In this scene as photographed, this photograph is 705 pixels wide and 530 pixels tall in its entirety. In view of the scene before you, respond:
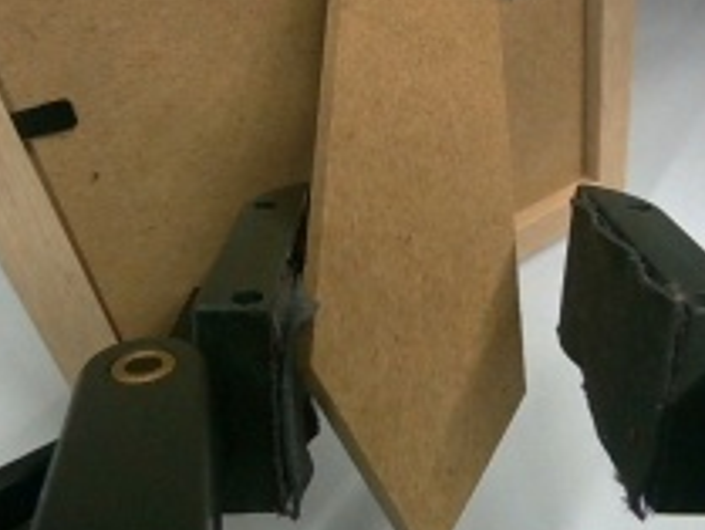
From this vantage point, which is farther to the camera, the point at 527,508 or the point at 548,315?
the point at 548,315

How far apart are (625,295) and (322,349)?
31 mm

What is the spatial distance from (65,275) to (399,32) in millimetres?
62

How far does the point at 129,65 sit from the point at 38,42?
0.043ft

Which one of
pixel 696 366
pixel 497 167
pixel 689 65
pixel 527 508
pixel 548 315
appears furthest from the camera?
pixel 689 65

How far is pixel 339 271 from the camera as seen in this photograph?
7.8 cm

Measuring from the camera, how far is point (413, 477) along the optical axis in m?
0.078

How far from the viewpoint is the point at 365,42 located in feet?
0.314

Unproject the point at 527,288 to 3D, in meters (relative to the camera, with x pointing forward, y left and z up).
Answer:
(0.166, -0.040, -0.005)

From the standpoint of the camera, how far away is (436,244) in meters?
0.090

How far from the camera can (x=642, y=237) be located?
0.073 m

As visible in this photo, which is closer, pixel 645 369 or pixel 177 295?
pixel 645 369

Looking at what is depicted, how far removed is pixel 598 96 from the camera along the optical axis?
0.165 meters

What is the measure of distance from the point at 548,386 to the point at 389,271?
82mm

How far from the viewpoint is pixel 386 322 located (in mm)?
81

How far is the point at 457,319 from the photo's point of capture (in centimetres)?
8.8

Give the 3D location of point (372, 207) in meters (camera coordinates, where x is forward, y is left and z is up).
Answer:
(0.085, -0.002, 0.007)

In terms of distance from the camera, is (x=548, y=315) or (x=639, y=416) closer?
(x=639, y=416)

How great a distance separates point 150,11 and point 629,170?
0.128m

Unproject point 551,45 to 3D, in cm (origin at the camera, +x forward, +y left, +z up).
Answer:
(15.7, -4.4, 4.8)

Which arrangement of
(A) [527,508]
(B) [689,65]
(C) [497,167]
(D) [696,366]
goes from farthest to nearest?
(B) [689,65], (A) [527,508], (C) [497,167], (D) [696,366]

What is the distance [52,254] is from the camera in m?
0.112
